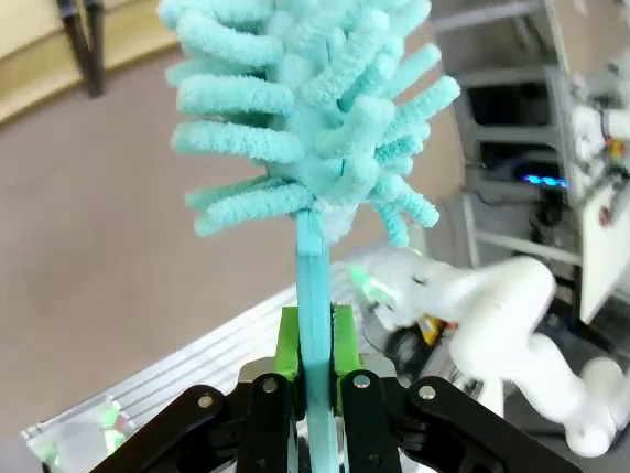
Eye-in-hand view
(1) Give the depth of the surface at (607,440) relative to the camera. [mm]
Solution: Approximately 561 mm.
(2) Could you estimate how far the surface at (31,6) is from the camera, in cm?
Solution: Approximately 16.1 cm.
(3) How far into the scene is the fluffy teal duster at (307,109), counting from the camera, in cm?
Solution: Approximately 10.7 cm.
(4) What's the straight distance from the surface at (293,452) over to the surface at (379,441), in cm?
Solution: Approximately 2.2 cm.
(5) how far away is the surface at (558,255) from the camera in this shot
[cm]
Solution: Approximately 169.4 cm.
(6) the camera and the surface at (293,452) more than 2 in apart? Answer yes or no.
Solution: Yes.
